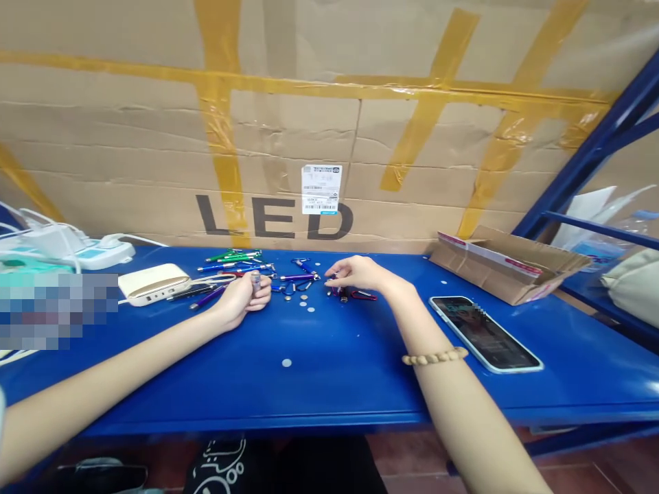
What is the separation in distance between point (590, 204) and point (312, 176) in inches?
23.49

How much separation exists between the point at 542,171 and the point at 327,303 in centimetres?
55.0

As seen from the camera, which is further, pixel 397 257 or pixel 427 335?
pixel 397 257

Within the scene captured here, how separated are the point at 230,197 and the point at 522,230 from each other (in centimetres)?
68.0

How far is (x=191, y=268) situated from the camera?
42.2 cm

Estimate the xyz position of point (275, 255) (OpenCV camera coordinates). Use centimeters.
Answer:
(-12.7, 2.7, 50.0)

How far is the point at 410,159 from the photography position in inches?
15.95

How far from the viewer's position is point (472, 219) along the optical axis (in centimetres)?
52.1

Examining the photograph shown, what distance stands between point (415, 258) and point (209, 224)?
0.502 meters

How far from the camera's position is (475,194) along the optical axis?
0.475m

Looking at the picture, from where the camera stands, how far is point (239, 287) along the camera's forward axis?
28.9 centimetres

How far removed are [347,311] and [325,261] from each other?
0.574ft

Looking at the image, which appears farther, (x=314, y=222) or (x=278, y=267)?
(x=314, y=222)

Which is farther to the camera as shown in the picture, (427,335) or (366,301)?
(366,301)

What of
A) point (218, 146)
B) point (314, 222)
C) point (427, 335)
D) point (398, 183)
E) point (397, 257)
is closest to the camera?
point (427, 335)

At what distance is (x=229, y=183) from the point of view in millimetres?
415

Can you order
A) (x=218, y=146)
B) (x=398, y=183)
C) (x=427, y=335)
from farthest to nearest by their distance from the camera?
(x=398, y=183), (x=218, y=146), (x=427, y=335)

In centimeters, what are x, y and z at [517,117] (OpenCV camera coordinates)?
(31.5, -28.8, 38.1)

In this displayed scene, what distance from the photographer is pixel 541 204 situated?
0.499 metres

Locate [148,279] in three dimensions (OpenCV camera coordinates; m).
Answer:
(-0.289, 0.069, 0.332)

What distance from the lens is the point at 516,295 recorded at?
38.9 cm

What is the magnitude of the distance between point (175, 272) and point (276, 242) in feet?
0.713

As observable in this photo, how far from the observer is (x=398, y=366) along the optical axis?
0.874ft
